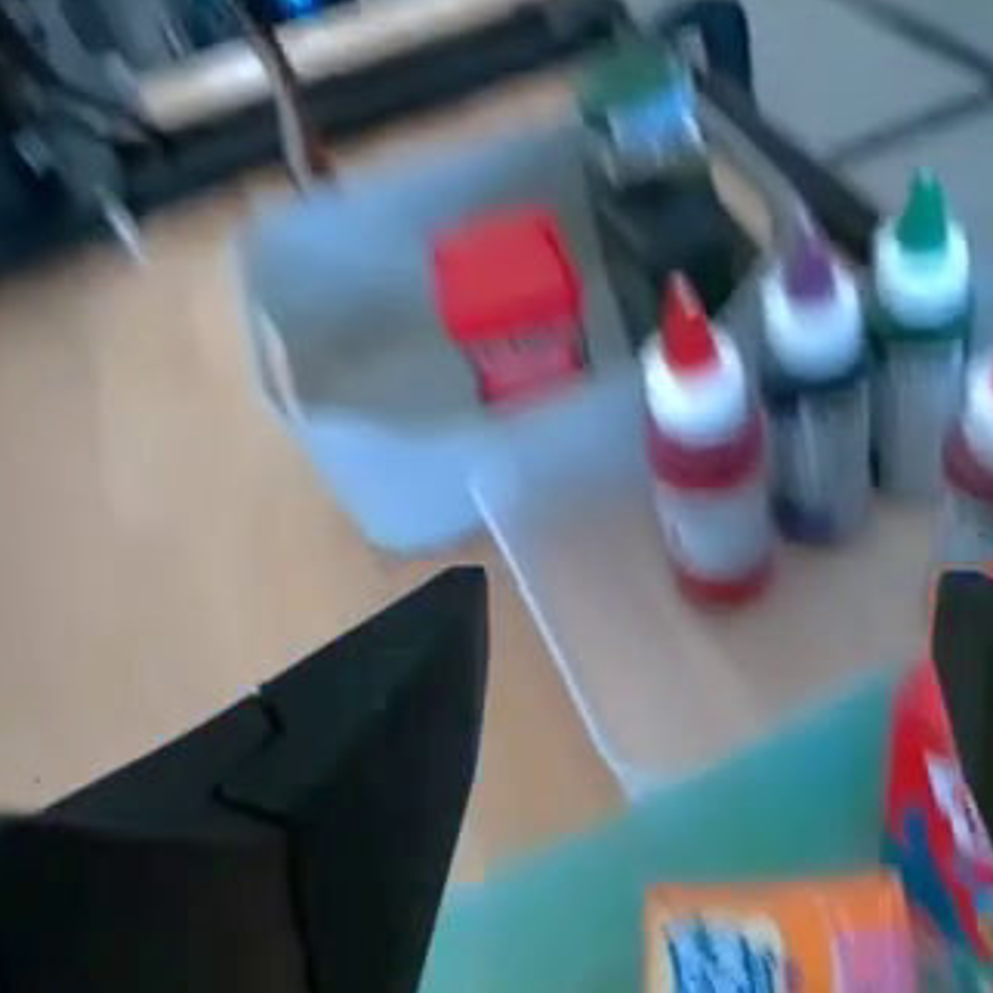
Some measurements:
(1) Which way should the red-capped bottle at (704, 417) be pushed to move it toward the nearest side edge of the photo, left or right?
Solution: right
(2) To blur out the red-capped bottle at (704, 417) for privacy, which half of the image can stay sharp, left or right?
Solution: left
